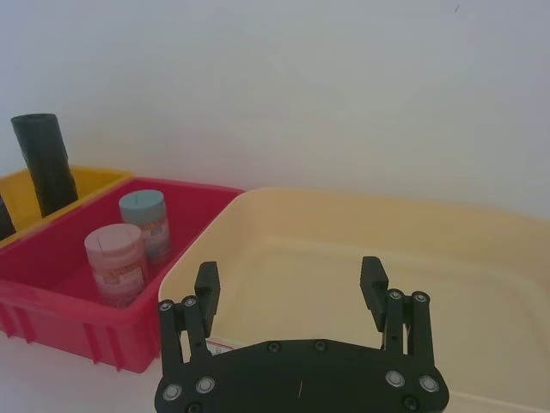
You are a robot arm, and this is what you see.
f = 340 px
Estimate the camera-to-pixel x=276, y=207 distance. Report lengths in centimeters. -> Roughly 43.1 centimetres.
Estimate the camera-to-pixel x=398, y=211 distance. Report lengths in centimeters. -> Roughly 39.2 centimetres.
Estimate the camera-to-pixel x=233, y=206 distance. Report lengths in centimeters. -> Roughly 39.1 centimetres.
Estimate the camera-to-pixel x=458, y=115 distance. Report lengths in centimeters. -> Roughly 36.3 centimetres.
